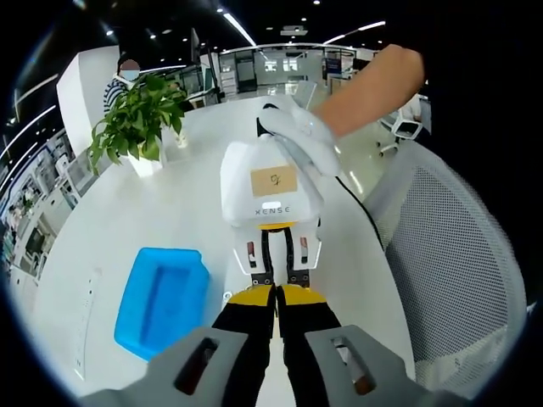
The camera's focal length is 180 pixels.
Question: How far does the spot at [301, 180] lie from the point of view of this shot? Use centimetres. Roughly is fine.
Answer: The depth is 10 centimetres.

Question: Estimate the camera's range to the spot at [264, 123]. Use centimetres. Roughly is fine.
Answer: Around 10 centimetres.

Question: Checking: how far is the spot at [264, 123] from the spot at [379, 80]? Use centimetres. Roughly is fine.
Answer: 19 centimetres or so.

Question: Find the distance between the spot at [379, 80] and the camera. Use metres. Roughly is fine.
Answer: Close to 0.16 metres.

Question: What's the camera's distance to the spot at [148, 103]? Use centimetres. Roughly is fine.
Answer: 36 centimetres or so.

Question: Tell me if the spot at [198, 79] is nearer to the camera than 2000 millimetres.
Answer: No.

